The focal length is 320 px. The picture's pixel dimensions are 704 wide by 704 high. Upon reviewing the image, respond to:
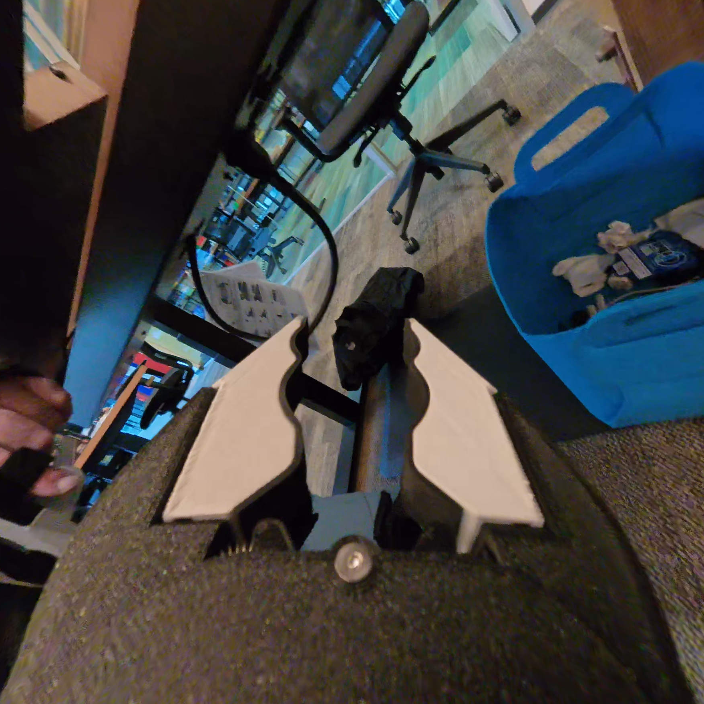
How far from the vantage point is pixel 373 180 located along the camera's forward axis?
261.3 cm

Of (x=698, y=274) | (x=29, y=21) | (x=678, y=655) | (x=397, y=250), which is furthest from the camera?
(x=397, y=250)

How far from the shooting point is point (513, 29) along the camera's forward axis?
1.716 metres

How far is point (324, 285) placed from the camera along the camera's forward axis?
222.5cm

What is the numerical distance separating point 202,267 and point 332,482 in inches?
144.51

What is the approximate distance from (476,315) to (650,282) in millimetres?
385

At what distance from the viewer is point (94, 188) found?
1.116 feet

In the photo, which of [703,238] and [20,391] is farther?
[703,238]

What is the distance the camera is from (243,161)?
242mm

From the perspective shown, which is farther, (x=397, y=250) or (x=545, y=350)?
(x=397, y=250)

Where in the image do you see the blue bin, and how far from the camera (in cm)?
[637,357], 36.5 cm

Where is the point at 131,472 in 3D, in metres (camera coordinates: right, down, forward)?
(-0.047, 0.026, 0.070)

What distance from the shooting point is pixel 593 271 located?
0.654 meters

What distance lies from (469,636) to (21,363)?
1.840 feet

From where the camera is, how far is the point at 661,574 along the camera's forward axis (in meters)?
0.418

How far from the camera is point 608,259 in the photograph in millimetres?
640

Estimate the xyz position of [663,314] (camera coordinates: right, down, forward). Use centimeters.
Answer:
(30.1, -3.6, 30.9)

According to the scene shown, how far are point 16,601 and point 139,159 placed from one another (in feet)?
1.334
